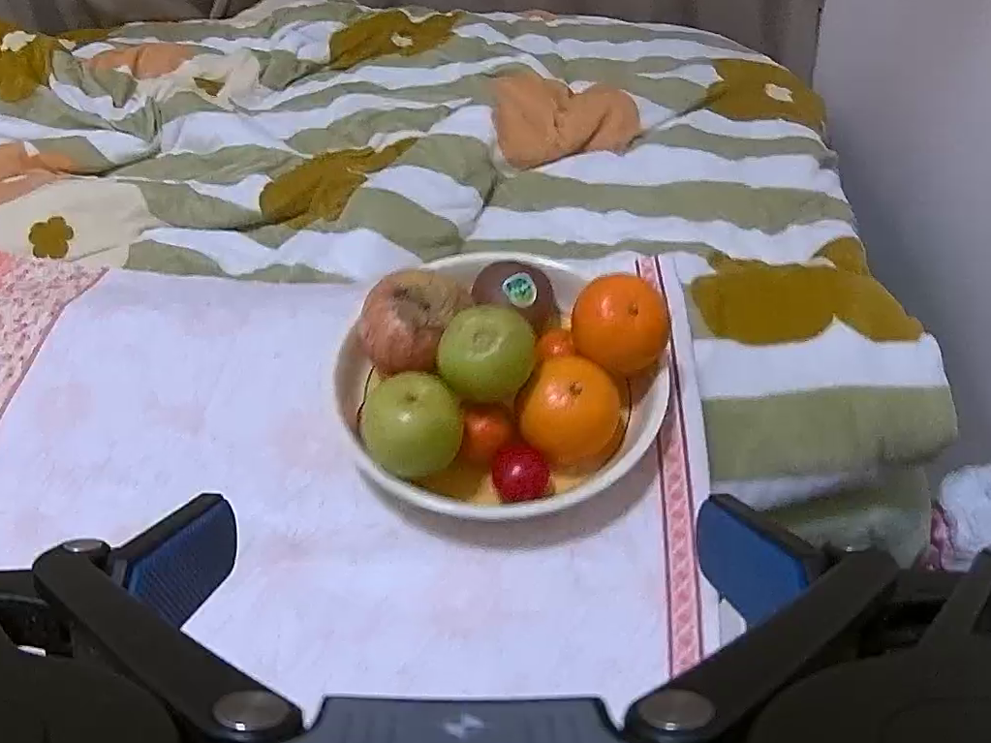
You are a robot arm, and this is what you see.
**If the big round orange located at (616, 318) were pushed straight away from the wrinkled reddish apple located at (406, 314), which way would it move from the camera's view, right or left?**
Right

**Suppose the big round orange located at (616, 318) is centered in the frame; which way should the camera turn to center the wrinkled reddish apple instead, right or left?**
Left

